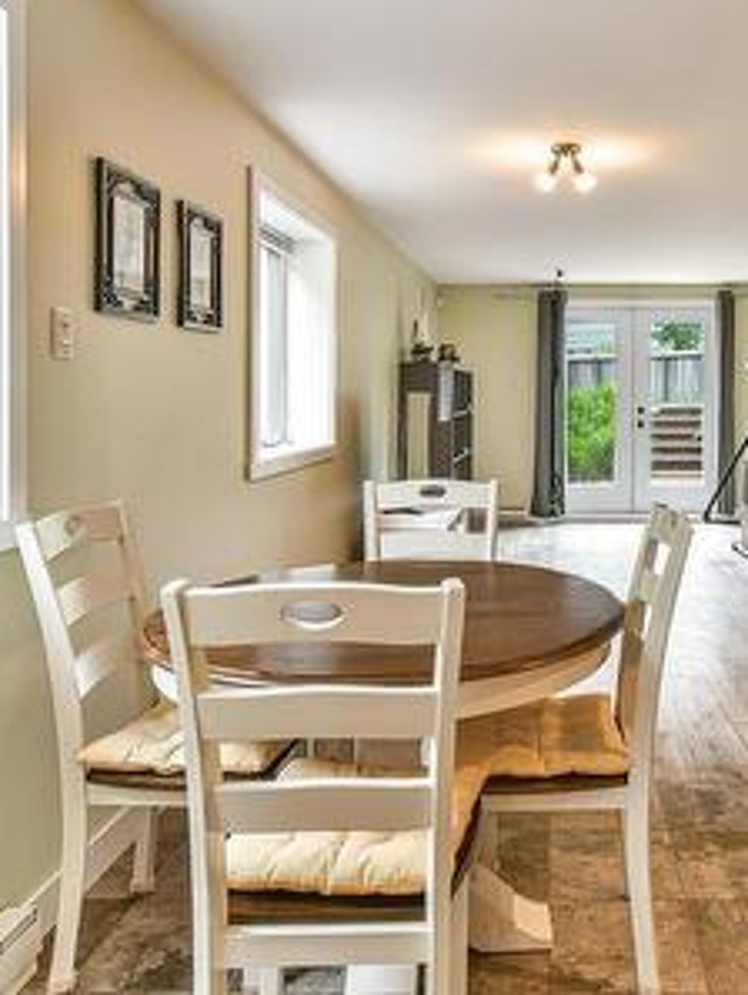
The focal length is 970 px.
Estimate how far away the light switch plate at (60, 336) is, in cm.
209.2
